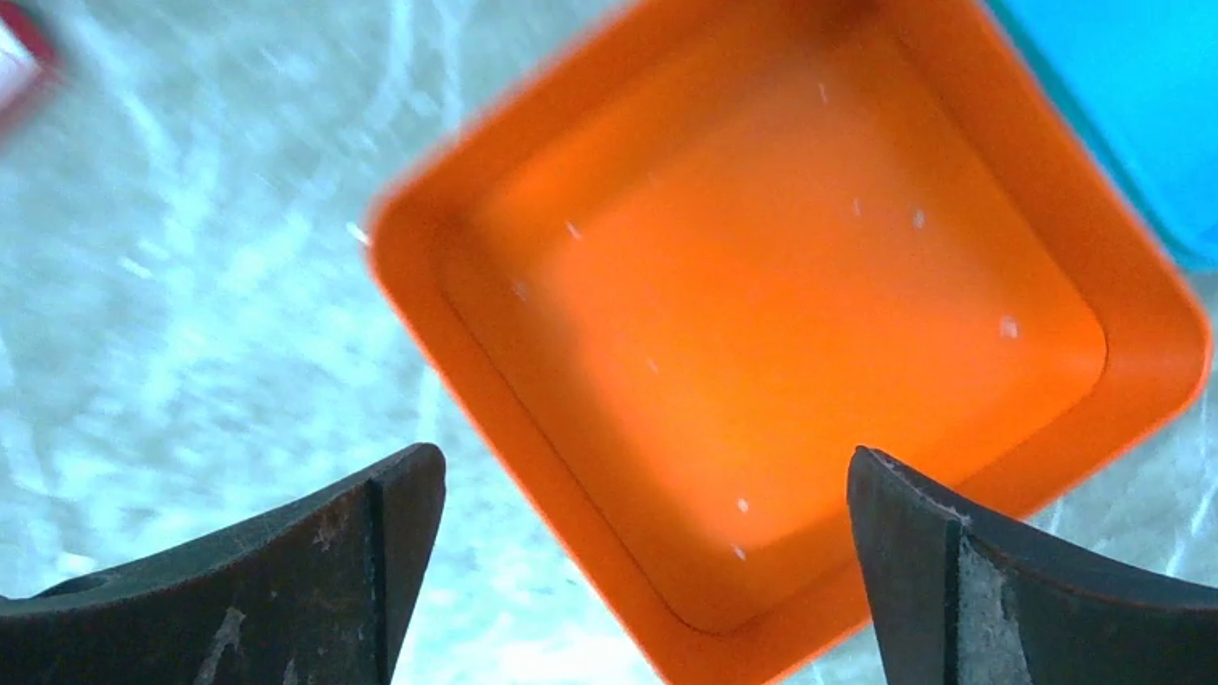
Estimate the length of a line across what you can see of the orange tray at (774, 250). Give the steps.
Physical size ≈ 19.3 cm
Opposite edges: (521, 485), (1050, 104)
Apparent size = √((1050 - 521)² + (485 - 104)²) = 652 px
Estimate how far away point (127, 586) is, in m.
0.076
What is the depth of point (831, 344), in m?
0.249
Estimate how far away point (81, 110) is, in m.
0.270
